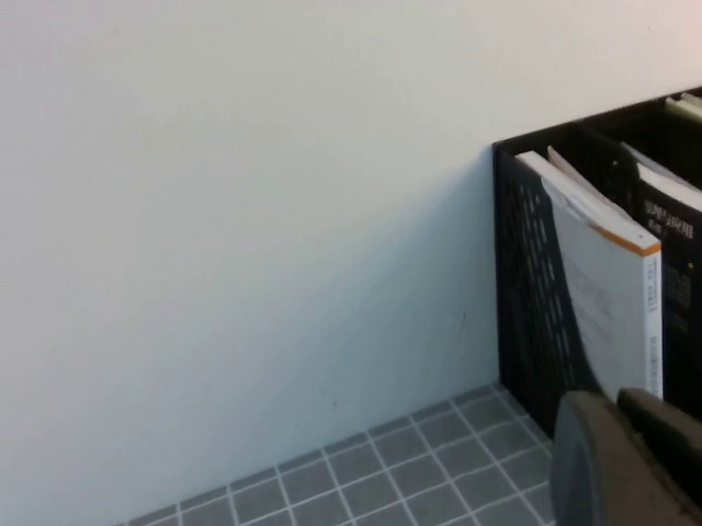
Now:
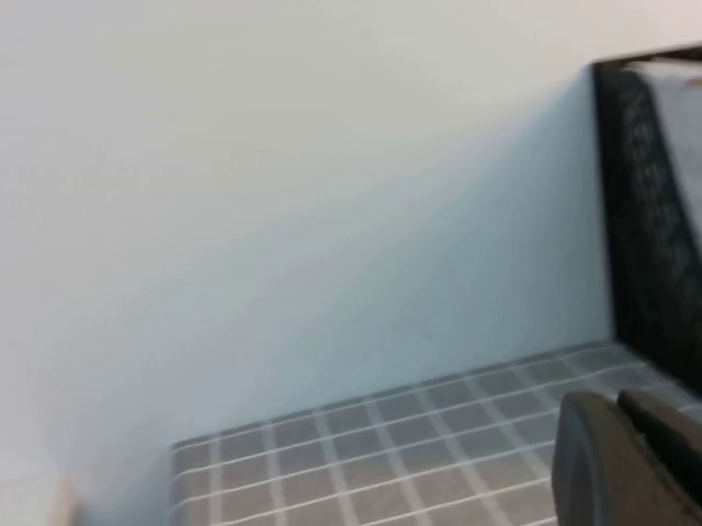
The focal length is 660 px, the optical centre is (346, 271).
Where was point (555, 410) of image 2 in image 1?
[452, 480]
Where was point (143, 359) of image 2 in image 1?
[44, 472]
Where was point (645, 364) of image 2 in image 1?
[528, 416]
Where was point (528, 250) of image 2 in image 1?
[424, 320]
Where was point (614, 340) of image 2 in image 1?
[499, 385]
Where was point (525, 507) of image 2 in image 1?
out of view
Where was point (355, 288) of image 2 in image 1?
[261, 376]
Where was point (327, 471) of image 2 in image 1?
out of view
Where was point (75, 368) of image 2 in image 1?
out of view
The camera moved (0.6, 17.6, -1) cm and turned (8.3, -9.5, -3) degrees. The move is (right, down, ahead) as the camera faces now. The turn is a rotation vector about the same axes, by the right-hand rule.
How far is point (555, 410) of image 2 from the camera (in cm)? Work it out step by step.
Match in image 1: (452, 480)
Lens distortion: small
Corrected for the turn = (452, 480) rotated by (-8.3, 9.5, 3) degrees = (564, 612)
Parallax in y = 612 − 410 = 202 px
Pixels from centre = 612 − 271 = 341 px
Depth = (focal length × move down − pixels from centre × move ahead) / parallax = (660 × 17.6 − 341 × (-1)) / 202 = (11616 − (-341)) / 202 = 11957 / 202 = 59.2 cm
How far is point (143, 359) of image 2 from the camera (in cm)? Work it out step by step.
Match in image 1: (44, 472)
Lens distortion: small
Corrected for the turn = (44, 472) rotated by (-8.3, 9.5, 3) degrees = (144, 552)
Parallax in y = 552 − 359 = 193 px
Pixels from centre = 552 − 271 = 281 px
Depth = (focal length × move down − pixels from centre × move ahead) / parallax = (660 × 17.6 − 281 × (-1)) / 193 = (11616 − (-281)) / 193 = 11897 / 193 = 61.6 cm
